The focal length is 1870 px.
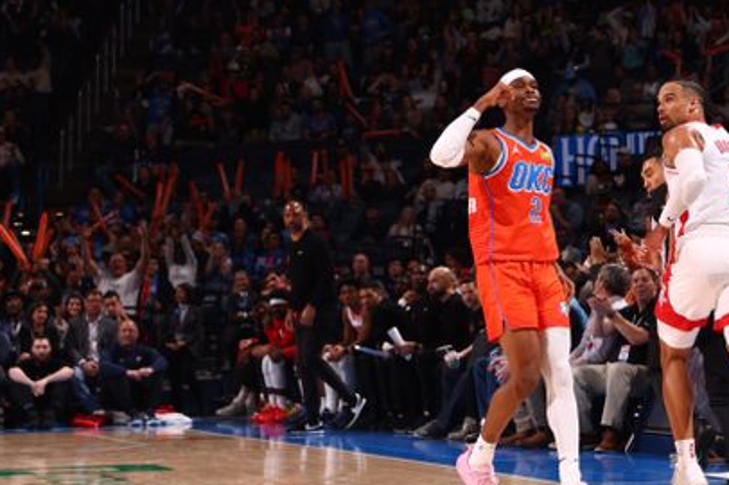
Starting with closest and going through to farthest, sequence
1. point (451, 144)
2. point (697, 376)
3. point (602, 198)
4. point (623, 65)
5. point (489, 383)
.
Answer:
point (451, 144) → point (697, 376) → point (489, 383) → point (602, 198) → point (623, 65)

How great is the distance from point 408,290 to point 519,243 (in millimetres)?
10347

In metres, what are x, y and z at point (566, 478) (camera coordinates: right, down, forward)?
(1.08, 1.26, 9.99)

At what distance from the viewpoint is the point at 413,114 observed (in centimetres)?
2826

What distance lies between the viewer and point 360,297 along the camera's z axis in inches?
814

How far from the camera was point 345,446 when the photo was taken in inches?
669

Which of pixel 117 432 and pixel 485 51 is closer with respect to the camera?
pixel 117 432

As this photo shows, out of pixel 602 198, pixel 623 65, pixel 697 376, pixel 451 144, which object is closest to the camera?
pixel 451 144

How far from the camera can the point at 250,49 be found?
30392 mm

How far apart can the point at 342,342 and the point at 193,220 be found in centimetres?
606

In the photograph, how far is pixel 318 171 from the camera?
2787 centimetres

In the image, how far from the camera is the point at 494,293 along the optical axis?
10.1 m

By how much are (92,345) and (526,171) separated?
12.4 metres

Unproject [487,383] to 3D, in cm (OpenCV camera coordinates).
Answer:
(113, 130, 1724)

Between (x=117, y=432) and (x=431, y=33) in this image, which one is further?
(x=431, y=33)

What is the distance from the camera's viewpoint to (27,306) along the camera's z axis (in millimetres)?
22369

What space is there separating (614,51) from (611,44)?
14 cm

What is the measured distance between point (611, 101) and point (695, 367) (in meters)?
12.1

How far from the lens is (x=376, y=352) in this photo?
1979 centimetres

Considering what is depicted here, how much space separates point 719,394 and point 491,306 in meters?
1.86

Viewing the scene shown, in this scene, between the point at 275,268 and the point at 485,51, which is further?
the point at 485,51

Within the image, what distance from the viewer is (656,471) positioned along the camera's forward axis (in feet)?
44.2

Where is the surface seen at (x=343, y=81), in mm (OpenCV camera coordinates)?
(-320, -2503, 29185)
